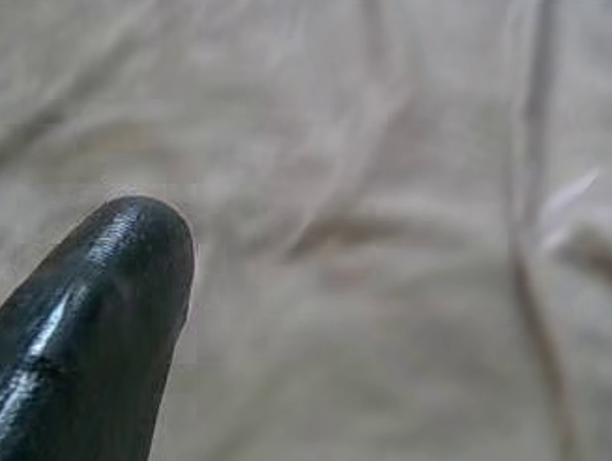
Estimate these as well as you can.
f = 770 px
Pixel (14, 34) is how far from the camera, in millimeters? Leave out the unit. 591
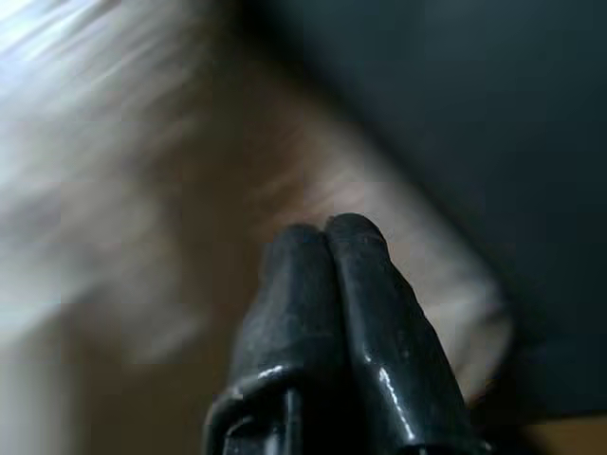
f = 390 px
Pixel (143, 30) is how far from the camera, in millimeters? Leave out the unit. 198
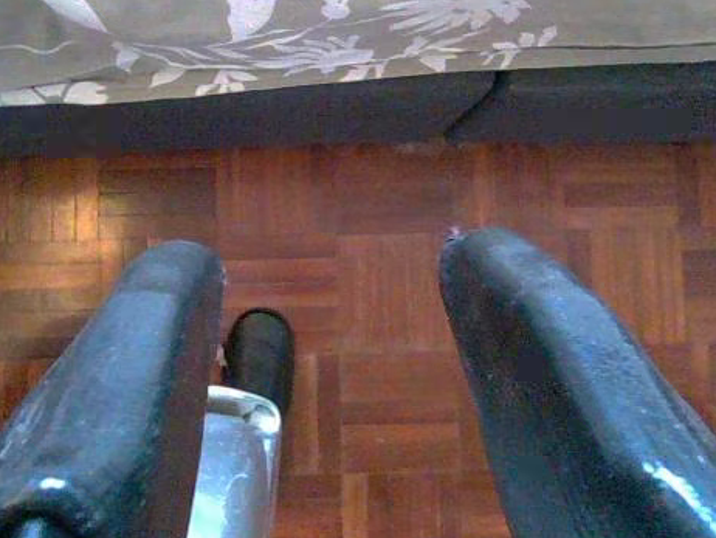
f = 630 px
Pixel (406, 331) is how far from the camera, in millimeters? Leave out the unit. 712
